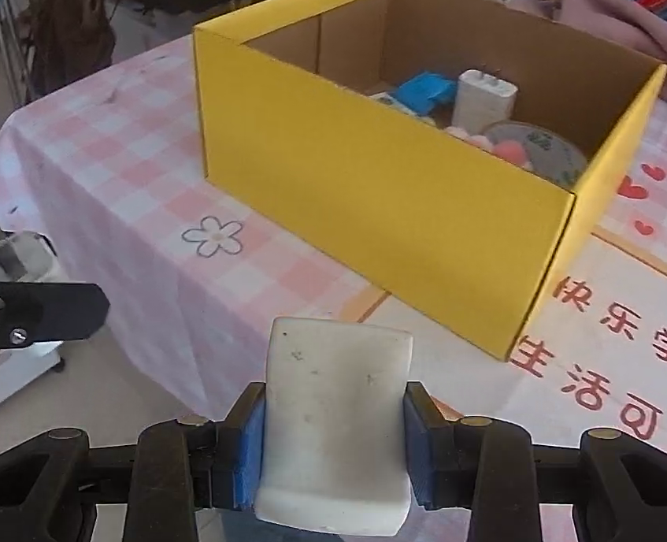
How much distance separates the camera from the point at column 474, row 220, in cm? 26.7 cm
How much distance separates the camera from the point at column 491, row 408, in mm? 291 mm
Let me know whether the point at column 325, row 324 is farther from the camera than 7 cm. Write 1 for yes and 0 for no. 1
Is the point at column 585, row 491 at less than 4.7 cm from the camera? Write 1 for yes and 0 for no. 0
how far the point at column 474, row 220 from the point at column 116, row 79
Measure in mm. 390 mm
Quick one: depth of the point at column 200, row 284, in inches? 13.3 in
